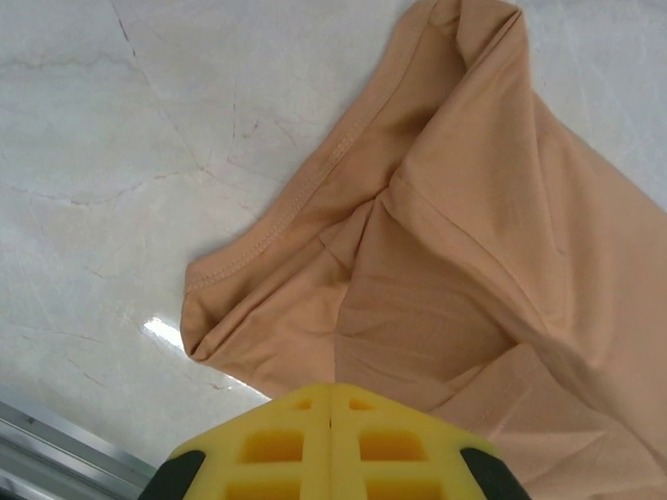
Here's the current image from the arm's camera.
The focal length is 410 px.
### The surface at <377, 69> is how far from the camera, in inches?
Around 8.0 in.

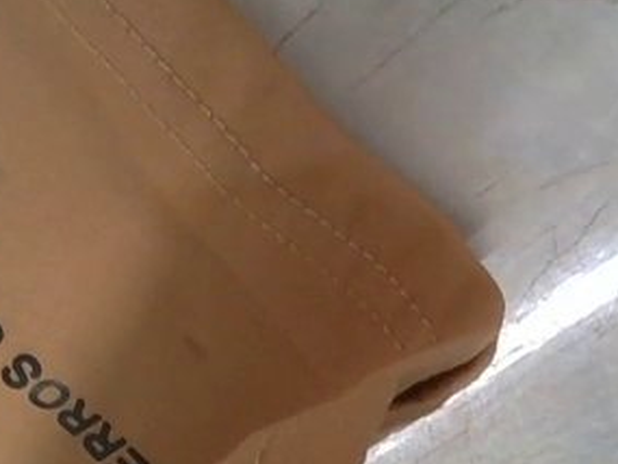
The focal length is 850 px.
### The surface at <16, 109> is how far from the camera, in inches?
Around 5.0 in.

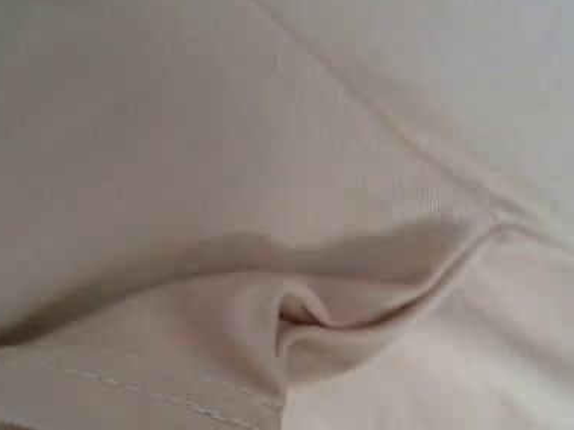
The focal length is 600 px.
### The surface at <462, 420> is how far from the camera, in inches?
Around 5.7 in.

